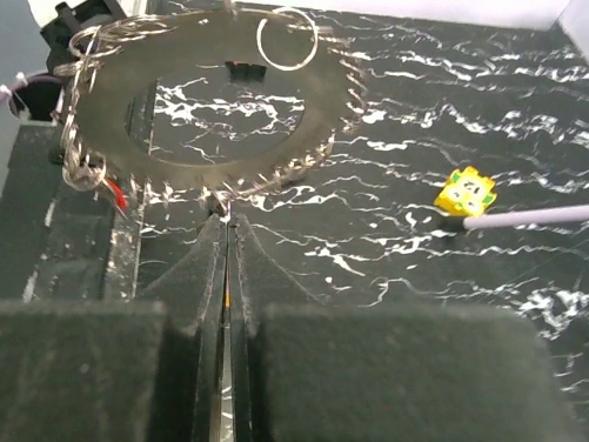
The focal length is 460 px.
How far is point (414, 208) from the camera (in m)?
0.54
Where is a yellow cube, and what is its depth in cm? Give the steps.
Position in the image: (466, 195)
Edge pixels: (447, 182), (488, 207)
Apparent size = sqrt((488 - 447)**2 + (207 - 182)**2) = 48 px
True size ~ 5.4 cm
Depth = focal length * true size / apparent size = 460 * 5.4 / 48 = 51.8 cm
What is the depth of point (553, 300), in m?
0.49
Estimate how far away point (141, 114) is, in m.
0.59
